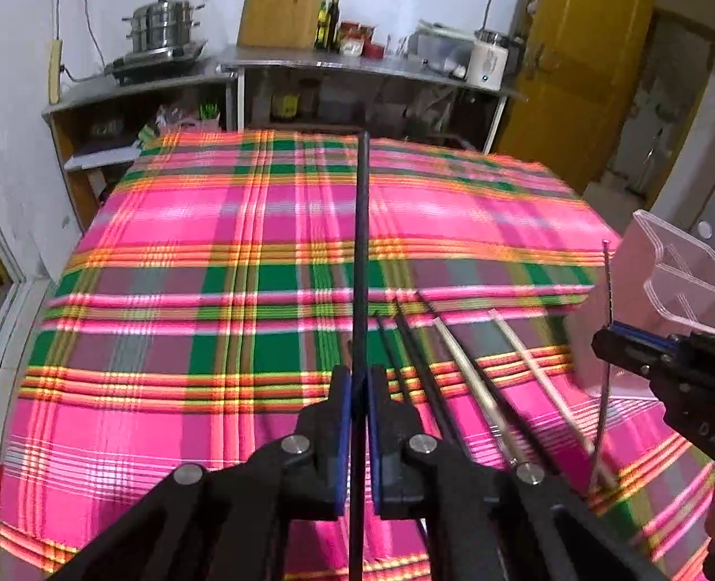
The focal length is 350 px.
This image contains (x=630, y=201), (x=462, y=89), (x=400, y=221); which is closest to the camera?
(x=400, y=221)

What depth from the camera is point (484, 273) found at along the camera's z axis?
1.117 feet

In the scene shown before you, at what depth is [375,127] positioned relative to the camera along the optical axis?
142.6 centimetres

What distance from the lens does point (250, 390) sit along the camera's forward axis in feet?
0.74

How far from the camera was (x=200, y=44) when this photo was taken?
0.94 meters

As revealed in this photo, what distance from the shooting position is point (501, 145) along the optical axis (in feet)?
4.65

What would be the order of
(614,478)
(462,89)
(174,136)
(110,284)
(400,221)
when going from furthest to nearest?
(462,89) > (174,136) > (400,221) > (110,284) > (614,478)

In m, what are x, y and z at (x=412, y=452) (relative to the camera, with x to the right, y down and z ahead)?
(0.013, 0.039, 0.077)

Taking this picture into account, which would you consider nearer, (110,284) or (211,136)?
(110,284)

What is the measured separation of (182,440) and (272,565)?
0.589 ft

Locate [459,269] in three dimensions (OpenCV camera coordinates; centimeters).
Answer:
(10.2, -2.1, 33.8)

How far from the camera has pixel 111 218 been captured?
1.068 ft

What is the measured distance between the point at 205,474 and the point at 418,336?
22.8 centimetres

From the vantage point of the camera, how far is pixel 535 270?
36.2 cm

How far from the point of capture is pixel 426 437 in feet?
0.27

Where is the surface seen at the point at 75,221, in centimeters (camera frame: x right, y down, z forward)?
(-115.8, -27.8, 106.5)

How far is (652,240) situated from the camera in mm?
196

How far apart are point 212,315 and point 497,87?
1.35m

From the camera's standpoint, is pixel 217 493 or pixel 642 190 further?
pixel 642 190

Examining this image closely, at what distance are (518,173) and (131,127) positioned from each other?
127.2cm

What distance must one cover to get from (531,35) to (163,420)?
1674 millimetres

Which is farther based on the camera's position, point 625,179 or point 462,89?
point 625,179

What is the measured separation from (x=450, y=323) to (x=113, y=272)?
313 mm
